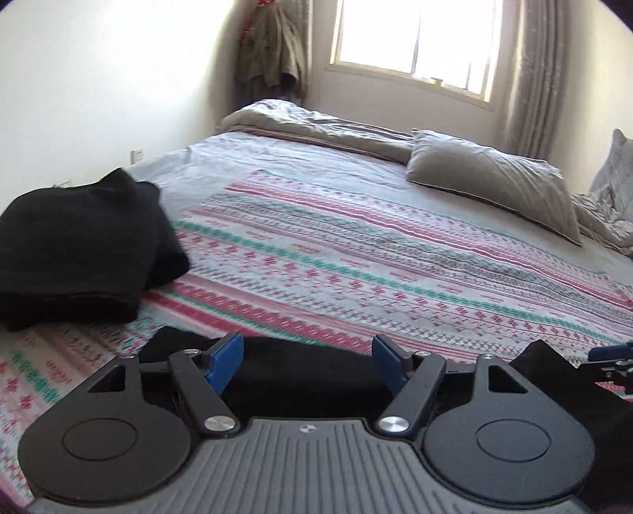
Along the camera's viewing axis, the surface at (342, 87) is 7 feet out.
The surface at (480, 132) appears at a camera distance of 6 feet.
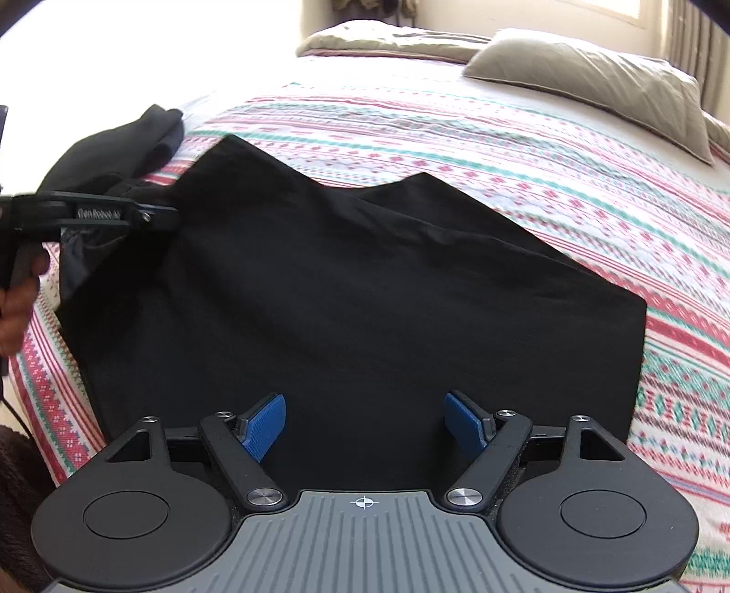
Along the camera's viewing axis, the surface at (544, 76) is 2 feet out.
The surface at (408, 75) appears at a camera distance of 2 feet.
